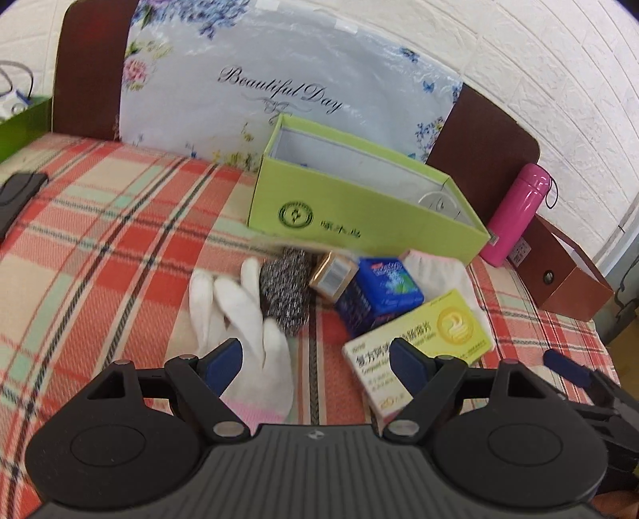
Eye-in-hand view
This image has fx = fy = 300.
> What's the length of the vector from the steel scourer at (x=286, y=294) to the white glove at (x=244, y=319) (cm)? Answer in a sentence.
The direct distance between the steel scourer at (x=286, y=294) and the white glove at (x=244, y=319) works out to 3.8 cm.
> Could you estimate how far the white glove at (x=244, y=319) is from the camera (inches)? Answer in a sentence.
The z-distance from the camera to the white glove at (x=244, y=319) is 8.4 in.
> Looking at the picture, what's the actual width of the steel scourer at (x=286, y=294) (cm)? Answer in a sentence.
The physical width of the steel scourer at (x=286, y=294) comes out to 3.9 cm.
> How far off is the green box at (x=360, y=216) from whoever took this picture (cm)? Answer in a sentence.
The estimated depth of the green box at (x=360, y=216) from the camera is 30.1 cm.
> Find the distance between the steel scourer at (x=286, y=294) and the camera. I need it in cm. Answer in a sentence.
In this image, the depth of the steel scourer at (x=286, y=294) is roughly 22.7 cm.
